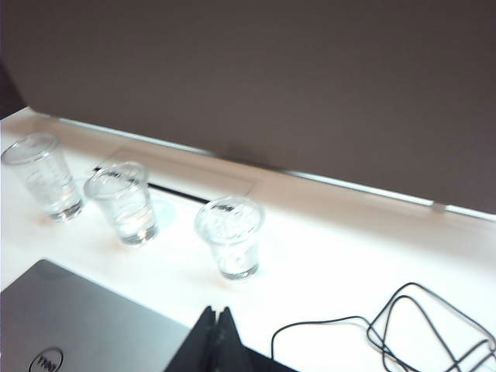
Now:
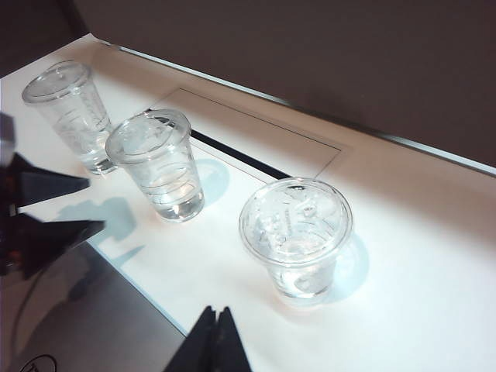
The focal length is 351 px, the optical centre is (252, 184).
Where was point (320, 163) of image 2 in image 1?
[242, 192]
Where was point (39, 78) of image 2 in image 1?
[13, 146]
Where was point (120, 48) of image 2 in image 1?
[59, 119]
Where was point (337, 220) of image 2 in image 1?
[255, 217]
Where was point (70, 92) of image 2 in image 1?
[42, 156]
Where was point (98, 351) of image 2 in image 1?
[95, 337]
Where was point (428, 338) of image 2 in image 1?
[318, 286]
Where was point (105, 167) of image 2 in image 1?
[68, 214]
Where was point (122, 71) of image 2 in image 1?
[65, 139]
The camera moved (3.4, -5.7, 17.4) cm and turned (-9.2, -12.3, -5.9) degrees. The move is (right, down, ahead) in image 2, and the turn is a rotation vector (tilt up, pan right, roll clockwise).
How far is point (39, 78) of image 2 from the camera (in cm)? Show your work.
Same point in image 1: (13, 146)
Lens distortion: small
Without the rotation = (13, 146) rotated by (9.2, 12.3, 5.9) degrees = (112, 76)
Shift in x = 112 − 39 = 73 px
Pixels from centre = 112 − 252 = -140 px
Depth = (focal length × move right − pixels from centre × move ahead) / shift = (351 × 3.4 − (-140) × 17.4) / 73 = (1193.4 − (-2436)) / 73 = 3629.4 / 73 = 49.7 cm
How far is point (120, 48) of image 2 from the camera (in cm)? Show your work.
Same point in image 1: (59, 119)
Lens distortion: small
Without the rotation = (59, 119) rotated by (9.2, 12.3, 5.9) degrees = (152, 51)
Shift in x = 152 − 120 = 32 px
Pixels from centre = 152 − 252 = -100 px
Depth = (focal length × move right − pixels from centre × move ahead) / shift = (351 × 3.4 − (-100) × 17.4) / 32 = (1193.4 − (-1740)) / 32 = 2933.4 / 32 = 91.7 cm
